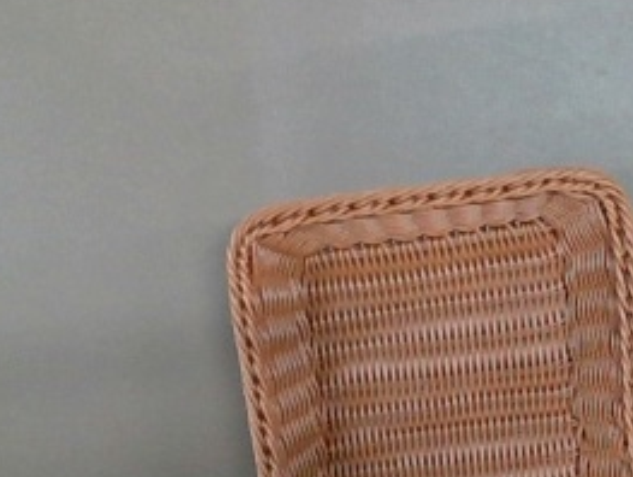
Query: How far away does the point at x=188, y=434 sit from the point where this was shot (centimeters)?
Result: I'd say 63.5cm.
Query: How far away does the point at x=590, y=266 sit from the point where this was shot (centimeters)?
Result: I'd say 55.6cm.
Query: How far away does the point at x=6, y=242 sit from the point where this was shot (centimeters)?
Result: I'd say 64.4cm.
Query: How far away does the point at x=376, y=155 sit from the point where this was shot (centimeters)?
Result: I'd say 60.6cm.
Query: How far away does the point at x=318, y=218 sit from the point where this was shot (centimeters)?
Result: I'd say 57.2cm.
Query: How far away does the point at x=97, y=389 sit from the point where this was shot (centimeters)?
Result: I'd say 64.2cm.
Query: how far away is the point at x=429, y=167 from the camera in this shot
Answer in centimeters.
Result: Looks like 60.1cm.
